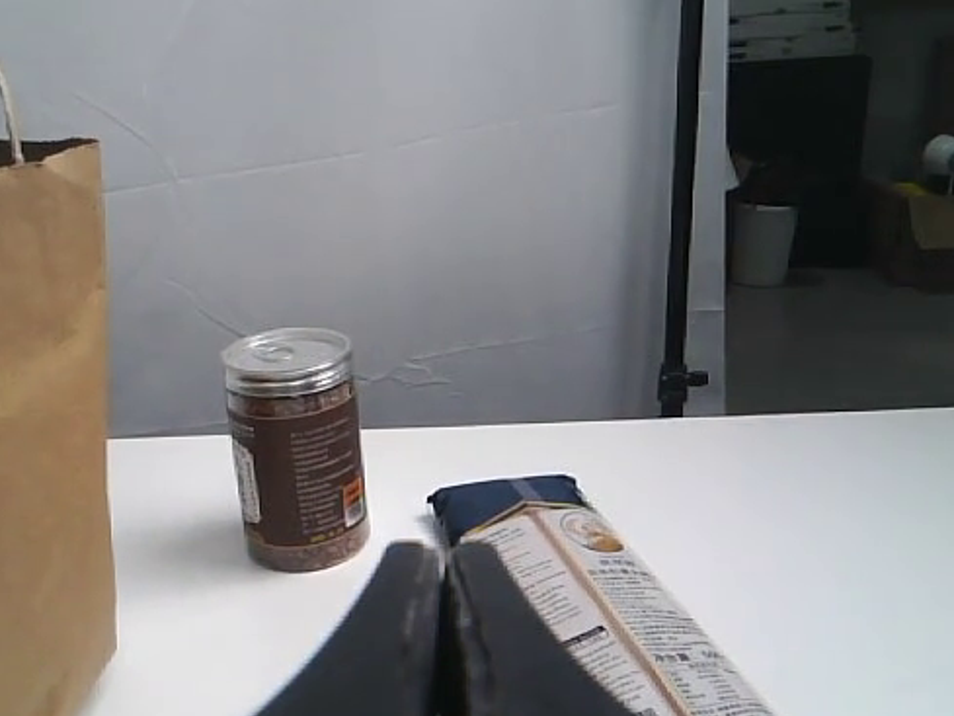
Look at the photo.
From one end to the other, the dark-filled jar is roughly 14 centimeters.
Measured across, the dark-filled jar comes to 7 centimeters.
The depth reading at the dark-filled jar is 51 centimeters.
